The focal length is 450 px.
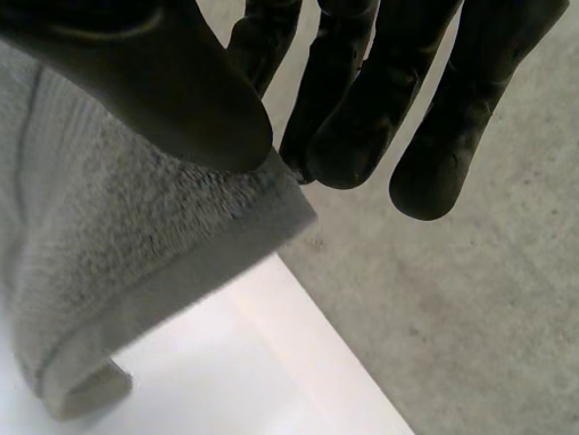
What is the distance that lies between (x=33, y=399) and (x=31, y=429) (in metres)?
0.024

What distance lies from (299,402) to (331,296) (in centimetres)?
21.8

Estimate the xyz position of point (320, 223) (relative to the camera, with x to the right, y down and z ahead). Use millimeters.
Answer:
(51, 10, 746)

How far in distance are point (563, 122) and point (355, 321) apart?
41.1 centimetres

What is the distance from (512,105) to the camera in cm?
59.8

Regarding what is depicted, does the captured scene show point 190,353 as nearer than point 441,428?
Yes

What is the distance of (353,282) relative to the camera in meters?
0.728

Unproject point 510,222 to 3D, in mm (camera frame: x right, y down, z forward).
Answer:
(301, 7, 613)

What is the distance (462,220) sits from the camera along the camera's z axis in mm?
642

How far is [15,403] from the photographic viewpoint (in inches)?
13.42

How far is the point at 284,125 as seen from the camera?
0.762m

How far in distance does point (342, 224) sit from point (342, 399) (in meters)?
0.263

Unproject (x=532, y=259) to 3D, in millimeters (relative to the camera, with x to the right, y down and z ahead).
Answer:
(328, 56, 605)

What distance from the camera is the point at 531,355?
615 millimetres

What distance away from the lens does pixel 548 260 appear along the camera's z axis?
595mm

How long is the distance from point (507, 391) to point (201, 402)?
439mm

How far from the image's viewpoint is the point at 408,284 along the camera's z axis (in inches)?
27.01

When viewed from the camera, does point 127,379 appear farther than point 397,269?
No

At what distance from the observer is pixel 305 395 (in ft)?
1.912

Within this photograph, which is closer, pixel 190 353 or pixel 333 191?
pixel 190 353

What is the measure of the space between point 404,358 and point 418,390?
5.2 centimetres
